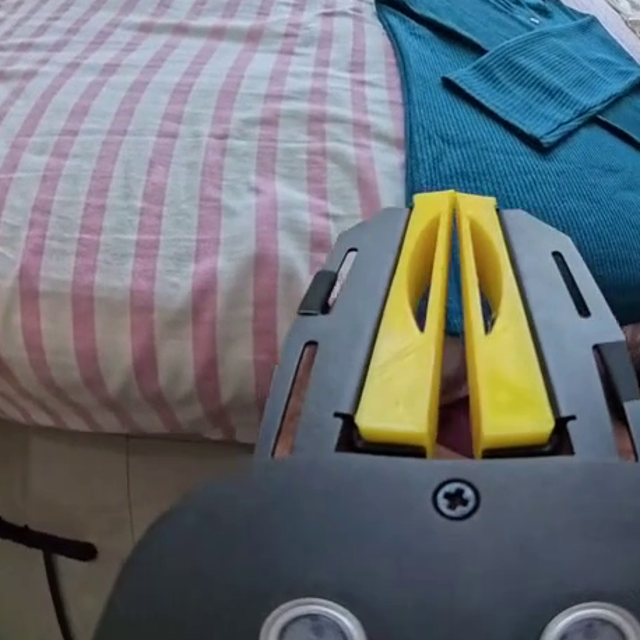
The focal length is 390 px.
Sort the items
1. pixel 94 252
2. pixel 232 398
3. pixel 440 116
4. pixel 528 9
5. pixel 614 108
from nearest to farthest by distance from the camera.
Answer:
pixel 94 252, pixel 232 398, pixel 440 116, pixel 614 108, pixel 528 9

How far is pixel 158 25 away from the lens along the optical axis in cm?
38.9

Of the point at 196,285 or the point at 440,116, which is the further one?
the point at 440,116

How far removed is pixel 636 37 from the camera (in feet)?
2.398

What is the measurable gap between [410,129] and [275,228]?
0.183m

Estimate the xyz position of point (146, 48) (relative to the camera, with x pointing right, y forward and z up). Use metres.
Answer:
(-0.224, 0.371, 0.283)

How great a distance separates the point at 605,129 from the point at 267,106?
20.27 inches

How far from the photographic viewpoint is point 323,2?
0.464 metres

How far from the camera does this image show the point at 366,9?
1.561 ft

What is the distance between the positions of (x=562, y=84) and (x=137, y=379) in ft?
2.232

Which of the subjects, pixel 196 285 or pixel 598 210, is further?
pixel 598 210

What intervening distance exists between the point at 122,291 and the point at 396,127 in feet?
1.000

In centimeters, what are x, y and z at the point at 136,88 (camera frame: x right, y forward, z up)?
(-20.1, 34.0, 21.0)

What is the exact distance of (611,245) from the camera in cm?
34.0

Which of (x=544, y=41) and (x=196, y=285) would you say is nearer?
(x=196, y=285)

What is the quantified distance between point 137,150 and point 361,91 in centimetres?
25.1

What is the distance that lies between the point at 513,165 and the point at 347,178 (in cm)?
19.1

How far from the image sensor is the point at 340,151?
0.352 metres

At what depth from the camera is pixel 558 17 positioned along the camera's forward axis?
612 millimetres

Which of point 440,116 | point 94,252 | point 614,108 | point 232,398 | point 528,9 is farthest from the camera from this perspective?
point 528,9

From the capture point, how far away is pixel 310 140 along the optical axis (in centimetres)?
35.5

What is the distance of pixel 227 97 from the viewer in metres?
0.356

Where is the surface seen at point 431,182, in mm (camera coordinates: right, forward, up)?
(99, 333, 124)
